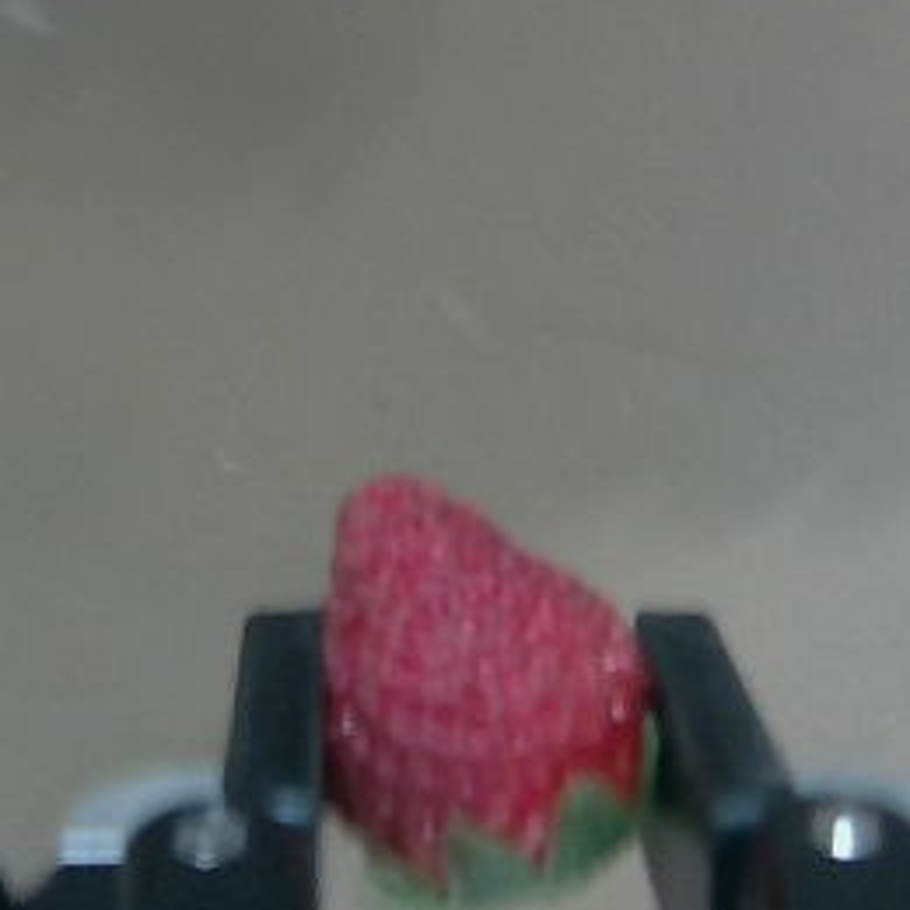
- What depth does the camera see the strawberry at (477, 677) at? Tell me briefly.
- From the lens, the strawberry at (477, 677) is about 5.3in away.
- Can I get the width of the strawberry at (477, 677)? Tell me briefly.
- In reality, the strawberry at (477, 677) is 1.1in wide.
